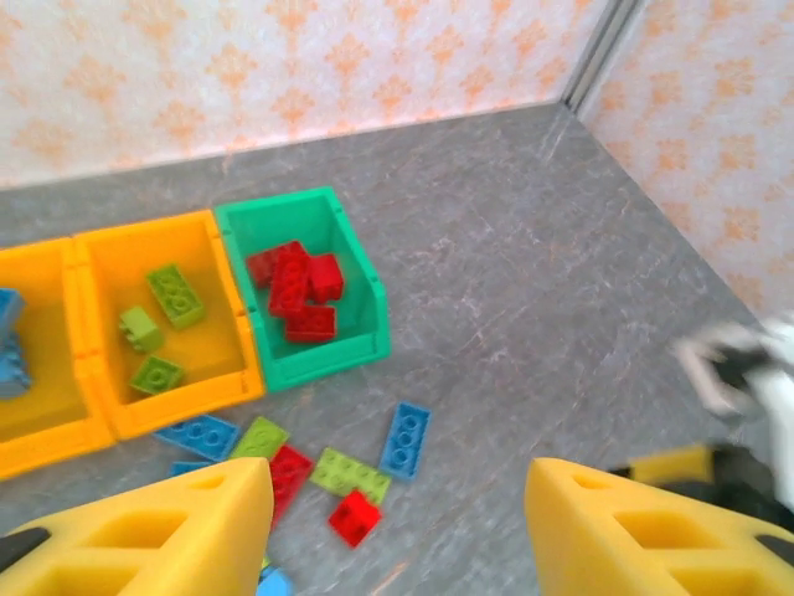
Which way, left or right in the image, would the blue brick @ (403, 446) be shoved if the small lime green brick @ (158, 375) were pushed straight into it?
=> Right.
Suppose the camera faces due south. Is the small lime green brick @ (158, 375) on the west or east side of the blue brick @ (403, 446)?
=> East.
